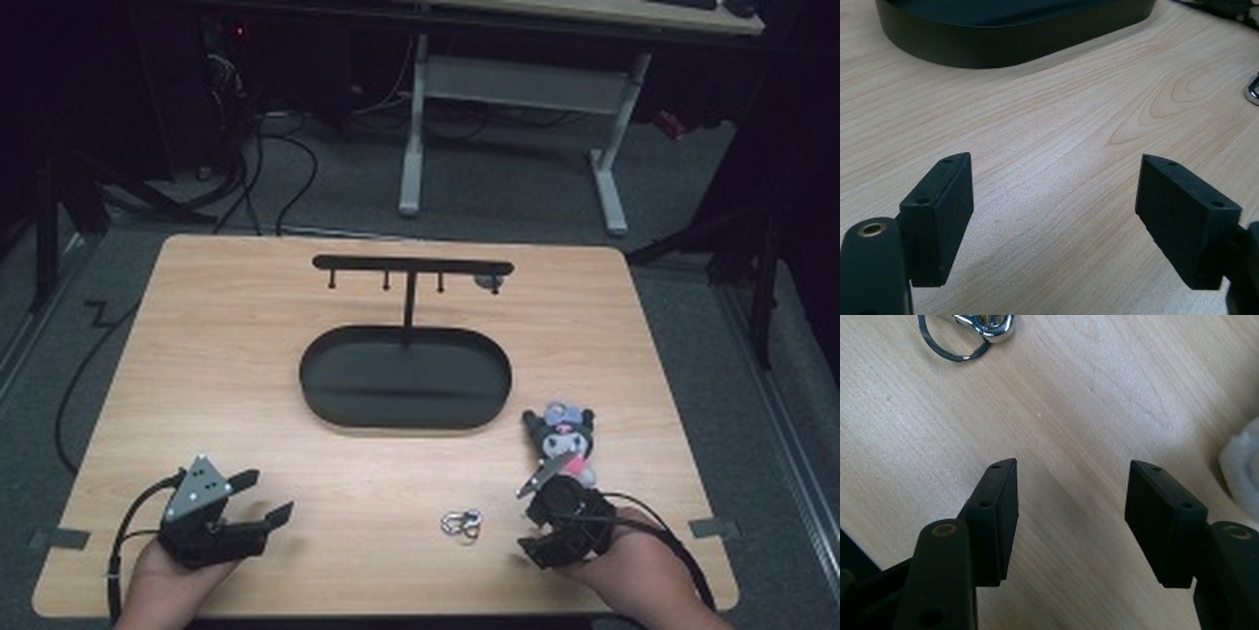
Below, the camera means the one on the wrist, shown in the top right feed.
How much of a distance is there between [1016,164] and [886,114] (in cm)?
8.1

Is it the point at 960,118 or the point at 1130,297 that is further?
the point at 960,118

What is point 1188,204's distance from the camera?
0.07 m

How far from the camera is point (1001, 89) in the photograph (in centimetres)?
18.8

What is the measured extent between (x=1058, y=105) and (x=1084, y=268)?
0.10 metres

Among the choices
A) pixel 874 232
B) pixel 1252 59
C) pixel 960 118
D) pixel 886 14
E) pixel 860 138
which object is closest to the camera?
pixel 874 232

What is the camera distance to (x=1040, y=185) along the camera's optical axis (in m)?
0.15

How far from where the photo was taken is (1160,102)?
21.0cm

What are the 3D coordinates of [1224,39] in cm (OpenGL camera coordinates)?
(17.5, 11.8, -29.8)

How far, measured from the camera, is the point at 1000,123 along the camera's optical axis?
16.8 cm

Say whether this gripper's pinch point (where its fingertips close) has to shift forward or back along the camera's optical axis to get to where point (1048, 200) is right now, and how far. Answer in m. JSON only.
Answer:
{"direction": "forward", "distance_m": 0.027}

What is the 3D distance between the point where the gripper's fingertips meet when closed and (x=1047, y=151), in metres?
0.05

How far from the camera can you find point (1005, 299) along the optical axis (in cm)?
10.9

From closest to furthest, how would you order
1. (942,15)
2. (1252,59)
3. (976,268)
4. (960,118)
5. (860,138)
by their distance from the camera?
(976,268) → (860,138) → (960,118) → (942,15) → (1252,59)

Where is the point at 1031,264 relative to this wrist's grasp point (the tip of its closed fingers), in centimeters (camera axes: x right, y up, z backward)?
(-0.9, -3.8, -0.6)

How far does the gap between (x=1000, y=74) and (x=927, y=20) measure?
5.7cm

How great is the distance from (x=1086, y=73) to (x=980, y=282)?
166 mm

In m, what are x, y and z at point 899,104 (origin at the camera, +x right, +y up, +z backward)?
(-0.090, 0.032, -0.163)

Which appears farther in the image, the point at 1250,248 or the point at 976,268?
the point at 976,268

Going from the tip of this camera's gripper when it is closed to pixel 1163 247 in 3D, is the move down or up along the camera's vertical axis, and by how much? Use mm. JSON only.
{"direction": "down", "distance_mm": 19}

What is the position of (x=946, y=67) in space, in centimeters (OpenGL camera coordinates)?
(-7.2, 6.3, -19.3)

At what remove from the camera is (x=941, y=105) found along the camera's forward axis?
0.17 m

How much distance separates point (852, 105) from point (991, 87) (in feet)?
0.27

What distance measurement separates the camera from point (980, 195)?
13.6 centimetres

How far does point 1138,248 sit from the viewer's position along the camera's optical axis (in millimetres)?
134

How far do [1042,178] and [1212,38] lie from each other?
25.7 centimetres
